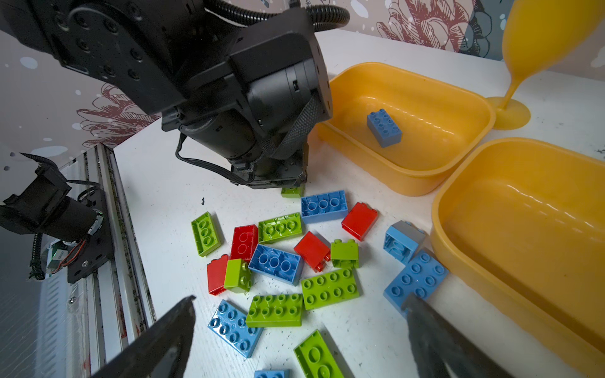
- L/R of the small green brick at (274,310) w.r.t. gripper: left
- fingertip-to-small red lego at (217,266) lateral offset: left: 11.3 centimetres
- depth at the small red lego at (217,266): 29.1 centimetres
- forward distance from the jaw tips along the tool axis to the small green brick at (274,310): 9.5 centimetres
